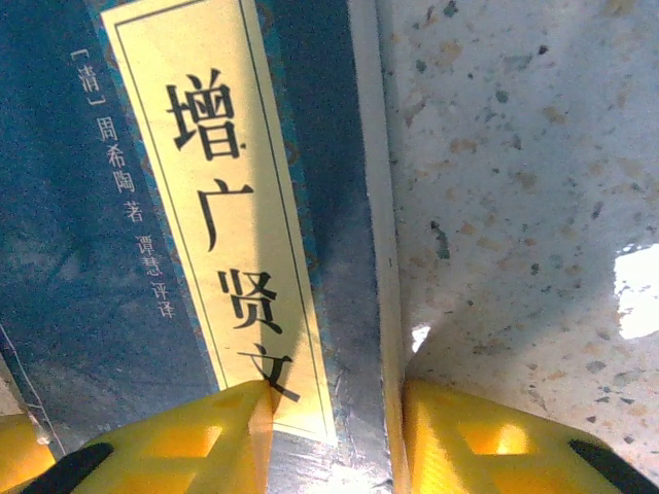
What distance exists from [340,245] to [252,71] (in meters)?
0.032

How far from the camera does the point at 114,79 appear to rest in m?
0.074

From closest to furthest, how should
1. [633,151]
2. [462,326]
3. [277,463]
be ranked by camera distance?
[633,151] < [462,326] < [277,463]

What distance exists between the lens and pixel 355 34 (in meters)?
0.059

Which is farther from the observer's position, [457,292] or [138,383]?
[138,383]

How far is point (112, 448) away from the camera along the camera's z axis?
0.063 metres

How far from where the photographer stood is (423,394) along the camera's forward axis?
8.0 cm

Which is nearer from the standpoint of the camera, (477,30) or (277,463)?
(477,30)

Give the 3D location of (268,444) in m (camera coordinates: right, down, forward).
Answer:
(-0.014, 0.043, 0.088)

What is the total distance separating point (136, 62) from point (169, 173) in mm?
20

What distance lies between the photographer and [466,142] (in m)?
0.069

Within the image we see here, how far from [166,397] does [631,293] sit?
112 millimetres

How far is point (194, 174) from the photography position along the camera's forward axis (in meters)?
0.075

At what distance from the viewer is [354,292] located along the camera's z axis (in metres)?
0.073

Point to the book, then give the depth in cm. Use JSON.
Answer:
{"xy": [206, 206], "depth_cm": 7.7}

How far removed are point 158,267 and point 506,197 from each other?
0.241 feet

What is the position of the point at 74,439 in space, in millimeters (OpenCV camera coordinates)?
(-94, 69, 146)

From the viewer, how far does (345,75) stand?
6.0 cm
